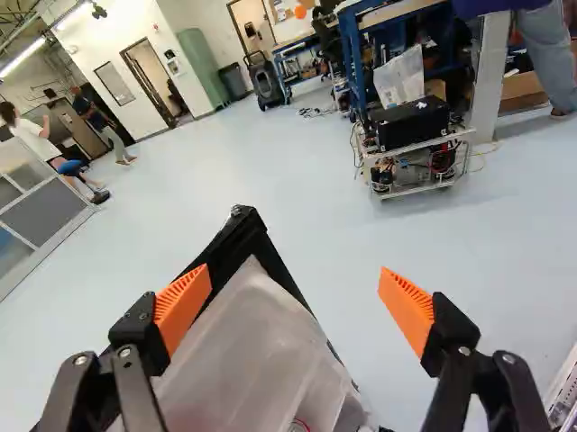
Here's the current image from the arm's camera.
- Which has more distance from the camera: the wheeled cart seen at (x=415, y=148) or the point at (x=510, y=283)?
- The wheeled cart seen at (x=415, y=148).
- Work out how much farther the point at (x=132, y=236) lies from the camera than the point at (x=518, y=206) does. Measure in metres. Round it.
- 1.1 meters.
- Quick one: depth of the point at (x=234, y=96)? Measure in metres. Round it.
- 6.1 meters.
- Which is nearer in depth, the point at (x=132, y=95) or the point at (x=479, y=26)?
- The point at (x=479, y=26).
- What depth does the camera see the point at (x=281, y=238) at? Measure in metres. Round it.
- 1.4 meters.
